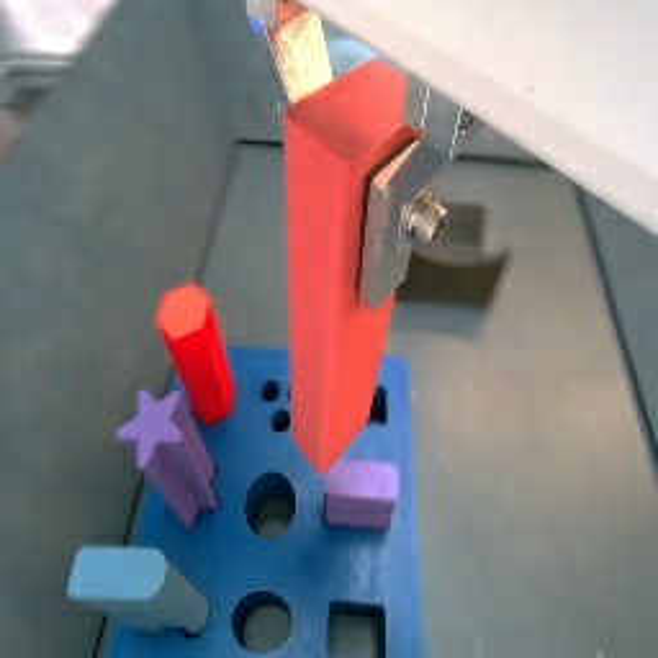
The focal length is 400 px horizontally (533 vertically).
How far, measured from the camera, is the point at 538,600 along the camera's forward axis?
1.138ft

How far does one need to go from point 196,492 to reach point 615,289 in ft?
1.689

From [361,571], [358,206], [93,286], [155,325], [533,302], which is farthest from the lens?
[533,302]

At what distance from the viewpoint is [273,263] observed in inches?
20.94

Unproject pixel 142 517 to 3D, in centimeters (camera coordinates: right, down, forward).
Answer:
(-14.9, 11.7, 33.4)

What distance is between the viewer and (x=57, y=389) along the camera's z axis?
0.355m

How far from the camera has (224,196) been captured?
594mm

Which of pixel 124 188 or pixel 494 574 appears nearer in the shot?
pixel 494 574

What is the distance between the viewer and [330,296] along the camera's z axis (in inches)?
5.61

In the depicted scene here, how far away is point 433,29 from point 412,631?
0.306 metres

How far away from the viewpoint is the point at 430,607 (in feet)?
1.133

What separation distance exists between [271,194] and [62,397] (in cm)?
34.7

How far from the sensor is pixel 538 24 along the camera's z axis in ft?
0.225

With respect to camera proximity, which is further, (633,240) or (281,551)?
(633,240)

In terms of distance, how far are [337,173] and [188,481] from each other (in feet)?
0.801

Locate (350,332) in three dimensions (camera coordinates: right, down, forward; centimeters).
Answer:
(1.2, 0.0, 16.0)

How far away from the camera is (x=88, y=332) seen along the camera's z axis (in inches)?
15.33

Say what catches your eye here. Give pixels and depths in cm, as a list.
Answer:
- board (412,553): 31.9 cm
